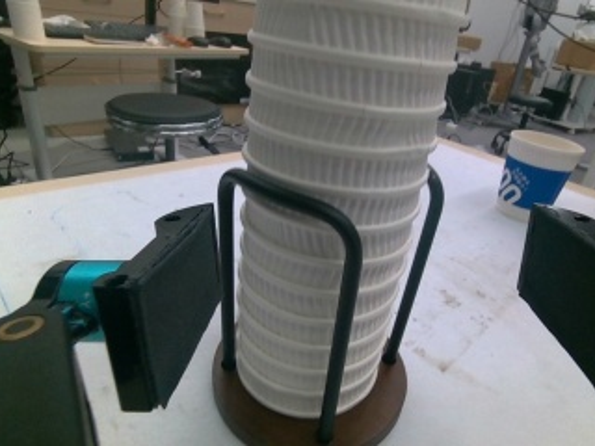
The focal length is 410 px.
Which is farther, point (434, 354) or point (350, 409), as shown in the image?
point (434, 354)

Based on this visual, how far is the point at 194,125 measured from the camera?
3.731 feet

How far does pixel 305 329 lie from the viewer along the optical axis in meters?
0.169

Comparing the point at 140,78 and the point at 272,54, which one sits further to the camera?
the point at 140,78

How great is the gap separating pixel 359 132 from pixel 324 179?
20 millimetres

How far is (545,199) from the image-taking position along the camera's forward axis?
1.403 feet

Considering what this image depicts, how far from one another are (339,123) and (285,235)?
4.7cm

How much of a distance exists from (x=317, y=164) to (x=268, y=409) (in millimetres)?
129

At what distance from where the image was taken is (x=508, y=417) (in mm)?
217

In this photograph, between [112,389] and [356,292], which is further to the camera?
[112,389]

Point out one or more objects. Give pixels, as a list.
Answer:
- wire holder (335,307)

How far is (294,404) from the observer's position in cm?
19.0

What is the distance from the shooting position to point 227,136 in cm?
264.9

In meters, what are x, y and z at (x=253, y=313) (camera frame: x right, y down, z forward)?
(-0.019, 0.040, 0.181)

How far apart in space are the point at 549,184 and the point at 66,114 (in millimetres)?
1795

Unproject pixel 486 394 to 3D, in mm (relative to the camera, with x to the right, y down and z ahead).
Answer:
(112, 102, 230)

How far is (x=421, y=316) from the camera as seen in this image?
288 mm

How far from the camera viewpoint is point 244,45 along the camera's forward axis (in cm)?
272.0
